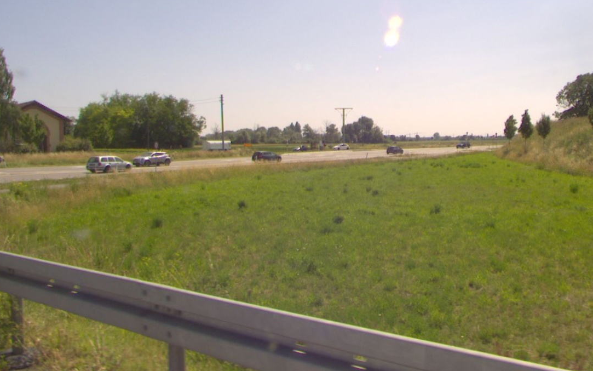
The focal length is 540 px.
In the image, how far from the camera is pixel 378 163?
72033mm

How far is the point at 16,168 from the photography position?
51893 millimetres

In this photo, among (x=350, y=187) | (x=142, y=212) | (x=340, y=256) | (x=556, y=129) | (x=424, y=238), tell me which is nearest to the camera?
(x=340, y=256)

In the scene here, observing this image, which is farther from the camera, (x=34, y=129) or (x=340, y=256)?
(x=34, y=129)

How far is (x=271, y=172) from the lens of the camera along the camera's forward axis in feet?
179

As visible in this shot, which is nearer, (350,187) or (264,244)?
(264,244)

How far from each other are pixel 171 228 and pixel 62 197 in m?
11.7

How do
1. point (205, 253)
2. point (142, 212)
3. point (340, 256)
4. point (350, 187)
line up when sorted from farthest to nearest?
point (350, 187)
point (142, 212)
point (205, 253)
point (340, 256)

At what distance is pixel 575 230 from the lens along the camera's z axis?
62.4 ft

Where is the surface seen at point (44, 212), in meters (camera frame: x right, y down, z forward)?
(-11.55, 1.16, 26.39)

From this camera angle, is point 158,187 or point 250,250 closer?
point 250,250

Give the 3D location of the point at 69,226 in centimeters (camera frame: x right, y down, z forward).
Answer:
(-922, 157, 2332)

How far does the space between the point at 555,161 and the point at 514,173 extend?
7.07m

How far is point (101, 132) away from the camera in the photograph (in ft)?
237

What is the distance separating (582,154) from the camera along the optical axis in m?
50.6

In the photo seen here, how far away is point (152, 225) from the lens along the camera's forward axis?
910 inches

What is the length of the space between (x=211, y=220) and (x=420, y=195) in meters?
13.4

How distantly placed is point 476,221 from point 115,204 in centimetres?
1897

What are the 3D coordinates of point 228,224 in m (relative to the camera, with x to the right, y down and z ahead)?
(-2.81, 1.54, 23.14)

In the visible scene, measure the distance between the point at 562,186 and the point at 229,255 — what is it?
28703 mm

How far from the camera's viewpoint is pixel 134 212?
27580 millimetres

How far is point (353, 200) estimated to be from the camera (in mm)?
31177

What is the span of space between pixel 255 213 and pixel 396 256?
1186 centimetres
